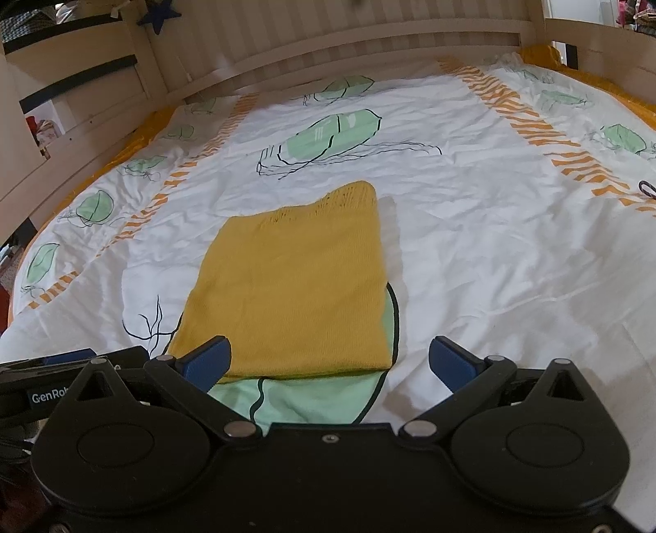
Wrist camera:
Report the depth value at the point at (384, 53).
109.4 cm

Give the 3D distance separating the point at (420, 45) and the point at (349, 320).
139.7 cm

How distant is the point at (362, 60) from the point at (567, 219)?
124.5 cm

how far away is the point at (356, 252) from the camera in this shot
26.5 cm

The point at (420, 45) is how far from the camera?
106.7 cm

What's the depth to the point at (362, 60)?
112.0 cm

